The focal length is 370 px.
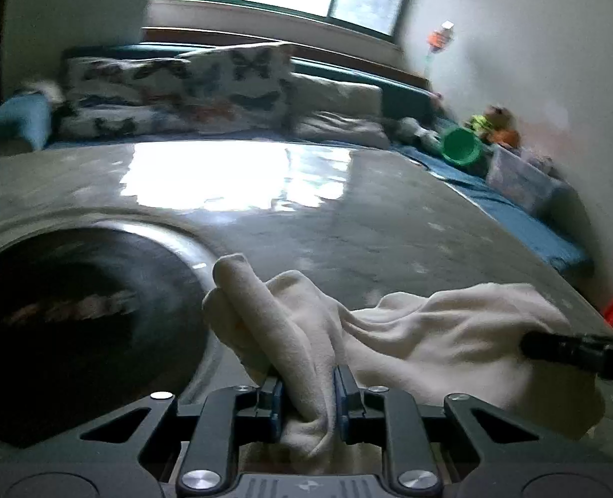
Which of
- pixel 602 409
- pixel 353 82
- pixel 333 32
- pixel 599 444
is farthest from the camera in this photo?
pixel 333 32

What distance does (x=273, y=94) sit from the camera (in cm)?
180.7

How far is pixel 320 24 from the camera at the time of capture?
2461 mm

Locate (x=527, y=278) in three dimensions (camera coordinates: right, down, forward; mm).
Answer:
(297, 34, 436)

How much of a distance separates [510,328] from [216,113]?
1.726 meters

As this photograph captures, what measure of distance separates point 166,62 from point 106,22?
458 millimetres

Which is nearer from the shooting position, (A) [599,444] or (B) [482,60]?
(A) [599,444]

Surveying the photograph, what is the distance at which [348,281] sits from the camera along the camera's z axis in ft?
1.095

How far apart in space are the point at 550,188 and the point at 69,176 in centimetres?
201.2

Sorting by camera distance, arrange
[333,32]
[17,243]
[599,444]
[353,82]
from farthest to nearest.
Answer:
[333,32] → [353,82] → [17,243] → [599,444]

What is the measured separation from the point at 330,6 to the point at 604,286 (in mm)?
2756

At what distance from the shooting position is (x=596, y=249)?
1602mm

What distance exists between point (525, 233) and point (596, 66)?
3.926 feet

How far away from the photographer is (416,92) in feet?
7.683

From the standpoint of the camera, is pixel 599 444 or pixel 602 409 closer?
pixel 602 409

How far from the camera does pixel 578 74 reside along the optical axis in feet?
5.110

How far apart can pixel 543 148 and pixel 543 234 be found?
26.59 inches

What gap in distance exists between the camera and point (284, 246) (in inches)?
14.03

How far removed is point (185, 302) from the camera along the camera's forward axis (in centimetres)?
27.0

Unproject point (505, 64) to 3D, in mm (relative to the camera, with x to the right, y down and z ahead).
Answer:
(1315, -1271, 2000)

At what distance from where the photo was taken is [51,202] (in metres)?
0.334

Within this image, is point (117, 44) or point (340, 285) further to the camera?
point (117, 44)

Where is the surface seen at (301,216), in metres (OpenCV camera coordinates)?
(-0.006, -0.037, 0.417)
